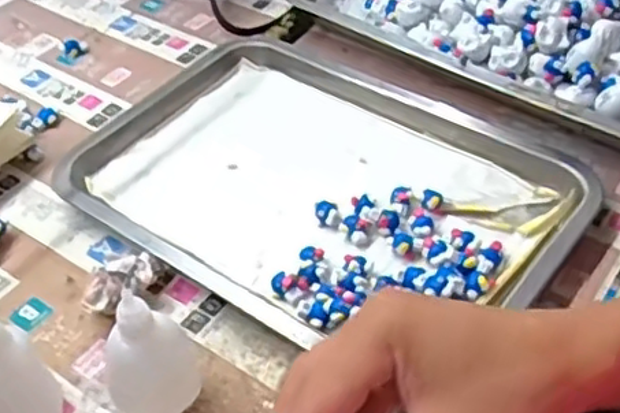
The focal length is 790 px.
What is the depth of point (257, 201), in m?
0.49
